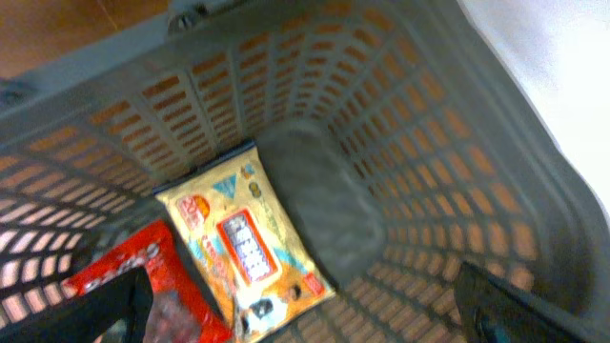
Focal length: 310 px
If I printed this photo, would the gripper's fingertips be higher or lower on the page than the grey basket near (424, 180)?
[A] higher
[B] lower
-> B
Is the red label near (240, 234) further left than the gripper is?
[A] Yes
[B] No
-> A
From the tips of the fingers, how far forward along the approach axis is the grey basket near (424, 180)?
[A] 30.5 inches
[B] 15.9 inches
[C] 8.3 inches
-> C
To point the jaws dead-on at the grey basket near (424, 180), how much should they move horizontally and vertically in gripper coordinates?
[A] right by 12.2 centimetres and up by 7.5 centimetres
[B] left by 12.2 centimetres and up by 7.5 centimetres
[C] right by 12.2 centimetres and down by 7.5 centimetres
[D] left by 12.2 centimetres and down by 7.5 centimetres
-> C
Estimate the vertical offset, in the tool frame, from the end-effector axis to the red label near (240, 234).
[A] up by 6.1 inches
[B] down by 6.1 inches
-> B
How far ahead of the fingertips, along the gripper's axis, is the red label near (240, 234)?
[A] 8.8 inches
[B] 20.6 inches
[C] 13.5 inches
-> A
